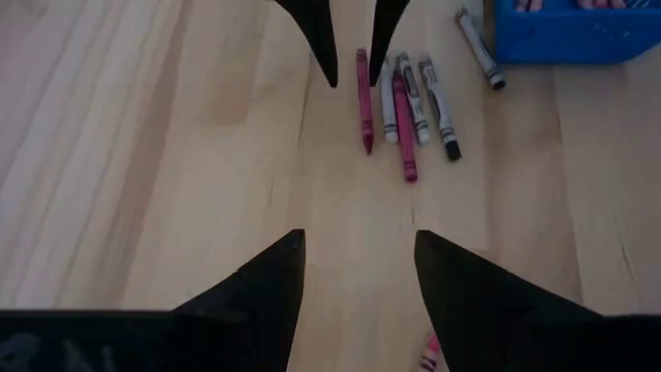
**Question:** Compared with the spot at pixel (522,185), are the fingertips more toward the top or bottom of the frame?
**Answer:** bottom

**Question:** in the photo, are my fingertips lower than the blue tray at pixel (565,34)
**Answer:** yes

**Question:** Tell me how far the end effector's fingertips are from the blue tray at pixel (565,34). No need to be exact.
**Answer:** 0.20 m

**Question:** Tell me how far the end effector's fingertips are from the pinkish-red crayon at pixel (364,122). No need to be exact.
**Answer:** 0.15 m

